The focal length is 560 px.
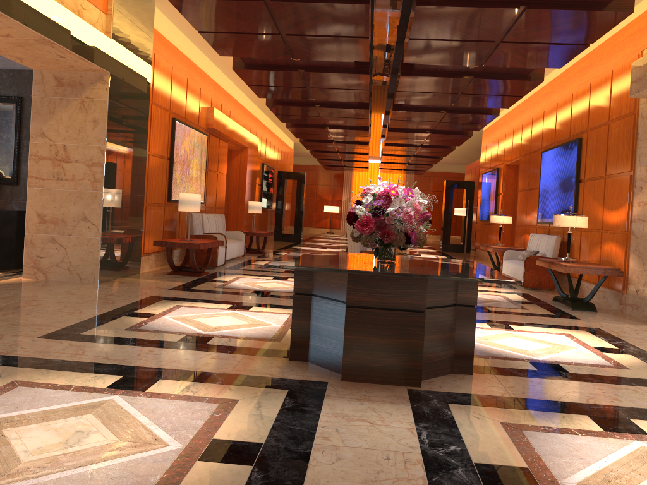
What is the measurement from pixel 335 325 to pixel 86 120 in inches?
198

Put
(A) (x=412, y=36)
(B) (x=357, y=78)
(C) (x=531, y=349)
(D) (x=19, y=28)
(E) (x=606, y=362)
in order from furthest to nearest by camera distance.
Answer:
(B) (x=357, y=78) → (A) (x=412, y=36) → (D) (x=19, y=28) → (C) (x=531, y=349) → (E) (x=606, y=362)

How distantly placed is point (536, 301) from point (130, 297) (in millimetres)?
5537

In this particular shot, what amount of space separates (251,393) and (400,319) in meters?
1.05

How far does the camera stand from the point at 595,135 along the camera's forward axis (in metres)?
8.68

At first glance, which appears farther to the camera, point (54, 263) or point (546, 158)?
point (546, 158)

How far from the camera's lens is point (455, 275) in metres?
3.56

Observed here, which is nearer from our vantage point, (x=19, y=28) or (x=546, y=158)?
(x=19, y=28)

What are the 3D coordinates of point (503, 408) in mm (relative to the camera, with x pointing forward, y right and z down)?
(3309, 1066, 1113)

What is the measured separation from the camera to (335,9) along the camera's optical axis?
602cm

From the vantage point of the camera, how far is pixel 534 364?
174 inches

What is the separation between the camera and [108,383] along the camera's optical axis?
334 centimetres

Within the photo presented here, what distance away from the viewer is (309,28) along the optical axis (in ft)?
21.9

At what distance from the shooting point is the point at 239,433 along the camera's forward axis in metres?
2.71

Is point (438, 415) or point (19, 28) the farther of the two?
point (19, 28)

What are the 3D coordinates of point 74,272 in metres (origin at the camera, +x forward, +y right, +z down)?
(7.28, -3.24, 0.68)

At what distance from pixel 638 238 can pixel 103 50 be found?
284 inches

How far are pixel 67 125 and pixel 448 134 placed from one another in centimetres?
964

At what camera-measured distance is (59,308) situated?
5506 millimetres

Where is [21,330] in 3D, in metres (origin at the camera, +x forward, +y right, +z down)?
(4.51, -2.44, 0.89)

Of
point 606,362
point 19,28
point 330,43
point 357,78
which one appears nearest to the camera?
point 606,362

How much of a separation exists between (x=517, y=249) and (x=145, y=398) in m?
9.63

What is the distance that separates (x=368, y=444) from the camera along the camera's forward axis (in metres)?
2.66
